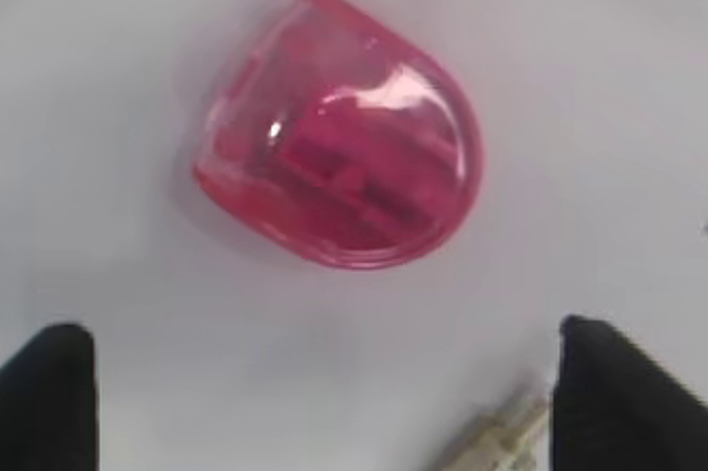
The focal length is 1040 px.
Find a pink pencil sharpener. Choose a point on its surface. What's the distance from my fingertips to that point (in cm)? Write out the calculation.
Where the fingertips would meet: pixel (329, 398), depth ≈ 12.0 cm
Pink pencil sharpener: pixel (340, 132), depth ≈ 15.3 cm
Forward = object depth - fingertip depth = 15.3 - 12.0 = 3.3 cm
Right of the fingertips ≈ 0.2 cm
Down from the fingertips ≈ -3.0 cm
Total distance = √(forward² + right² + down²) = √(3.3² + 0.2² + (-3.0)²) = 4.5 cm
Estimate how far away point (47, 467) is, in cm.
9.9
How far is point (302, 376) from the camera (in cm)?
17.8
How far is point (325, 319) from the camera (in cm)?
17.6
